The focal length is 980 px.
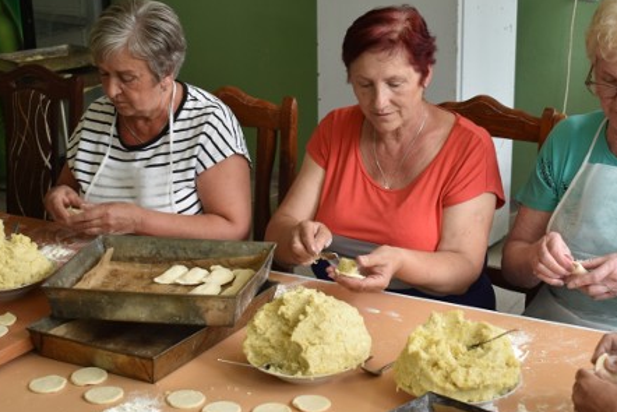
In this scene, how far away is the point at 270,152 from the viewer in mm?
2981

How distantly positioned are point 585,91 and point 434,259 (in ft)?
8.45

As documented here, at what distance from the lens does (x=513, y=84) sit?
4.73 m

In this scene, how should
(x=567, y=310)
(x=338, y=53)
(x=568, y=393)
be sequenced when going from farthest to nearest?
(x=338, y=53) > (x=567, y=310) > (x=568, y=393)

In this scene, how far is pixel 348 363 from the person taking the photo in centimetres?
190

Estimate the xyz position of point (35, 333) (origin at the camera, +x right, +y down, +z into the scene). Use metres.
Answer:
(-0.57, 0.26, 2.04)

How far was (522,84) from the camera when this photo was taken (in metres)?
4.85

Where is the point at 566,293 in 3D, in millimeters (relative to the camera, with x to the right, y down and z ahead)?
(629, 215, 2398)

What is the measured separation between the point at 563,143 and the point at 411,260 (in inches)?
19.8

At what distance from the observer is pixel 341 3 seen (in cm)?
442

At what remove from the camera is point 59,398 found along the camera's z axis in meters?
1.88

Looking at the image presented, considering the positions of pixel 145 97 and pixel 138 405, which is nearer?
pixel 138 405

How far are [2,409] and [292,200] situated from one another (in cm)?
108

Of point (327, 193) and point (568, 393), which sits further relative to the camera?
point (327, 193)

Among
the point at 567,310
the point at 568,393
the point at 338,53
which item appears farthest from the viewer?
the point at 338,53

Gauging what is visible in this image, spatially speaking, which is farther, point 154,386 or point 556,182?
point 556,182

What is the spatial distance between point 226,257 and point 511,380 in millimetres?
800

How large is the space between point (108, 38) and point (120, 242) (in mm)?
612

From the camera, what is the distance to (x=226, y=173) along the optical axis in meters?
2.79

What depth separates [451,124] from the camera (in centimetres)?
259

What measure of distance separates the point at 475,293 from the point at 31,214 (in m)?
1.62

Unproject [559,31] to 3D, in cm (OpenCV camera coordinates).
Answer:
(119, -83, 466)

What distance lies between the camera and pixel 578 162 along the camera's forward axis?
7.93ft
